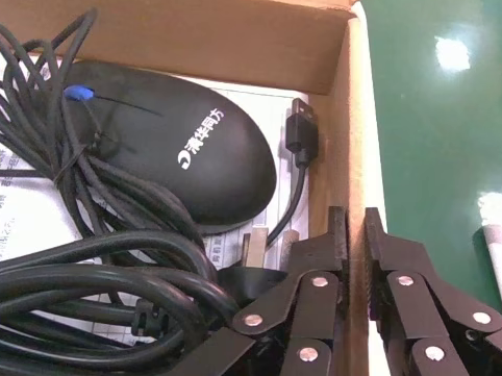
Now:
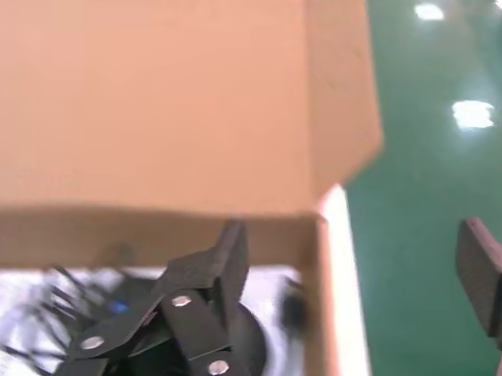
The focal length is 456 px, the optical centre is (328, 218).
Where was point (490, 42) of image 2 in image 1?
out of view
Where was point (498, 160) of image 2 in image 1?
[484, 91]
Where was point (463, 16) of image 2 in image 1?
out of view
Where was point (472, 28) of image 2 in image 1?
out of view
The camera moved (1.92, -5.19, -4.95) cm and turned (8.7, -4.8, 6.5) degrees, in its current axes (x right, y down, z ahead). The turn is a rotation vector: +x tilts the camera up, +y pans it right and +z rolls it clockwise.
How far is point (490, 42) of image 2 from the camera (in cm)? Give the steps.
In image 1: out of view, so can't triangulate
Depth ≈ 174.1 cm
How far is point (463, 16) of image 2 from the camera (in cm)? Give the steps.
In image 1: out of view, so can't triangulate
Depth ≈ 181.5 cm
